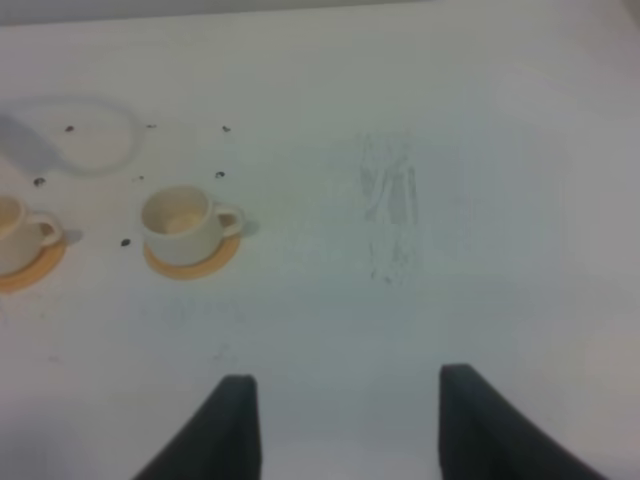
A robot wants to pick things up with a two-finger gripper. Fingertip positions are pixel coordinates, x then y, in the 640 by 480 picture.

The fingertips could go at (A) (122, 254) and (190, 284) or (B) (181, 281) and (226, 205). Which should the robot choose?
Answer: B

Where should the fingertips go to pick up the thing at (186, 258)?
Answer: [[130, 238], [218, 263]]

